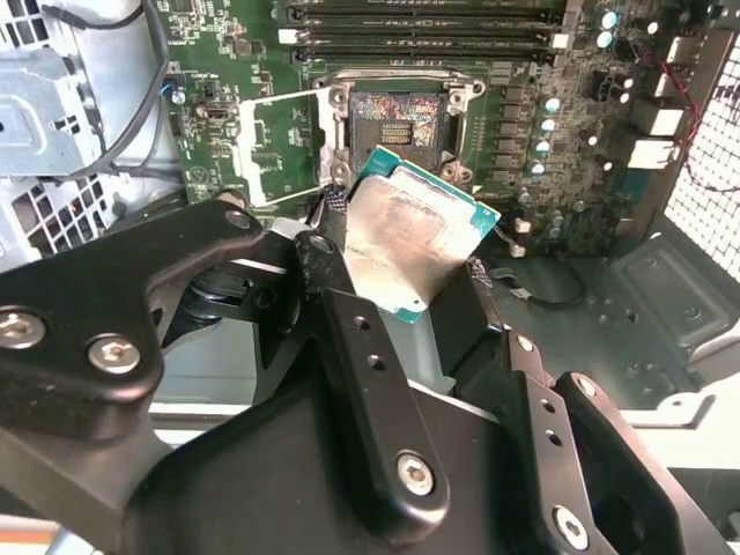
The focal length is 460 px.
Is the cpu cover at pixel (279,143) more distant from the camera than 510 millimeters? no
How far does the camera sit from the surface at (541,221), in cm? The range from the camera to the surface at (541,221) is 32.3 centimeters.
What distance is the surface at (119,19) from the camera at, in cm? The distance from the camera to the surface at (119,19) is 26.3 centimeters.
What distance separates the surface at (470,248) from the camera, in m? The surface at (470,248) is at a depth of 0.145 meters.
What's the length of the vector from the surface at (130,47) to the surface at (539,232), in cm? distance from the surface at (130,47) to the surface at (539,232) is roughly 29.3 centimeters
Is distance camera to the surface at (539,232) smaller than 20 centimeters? no
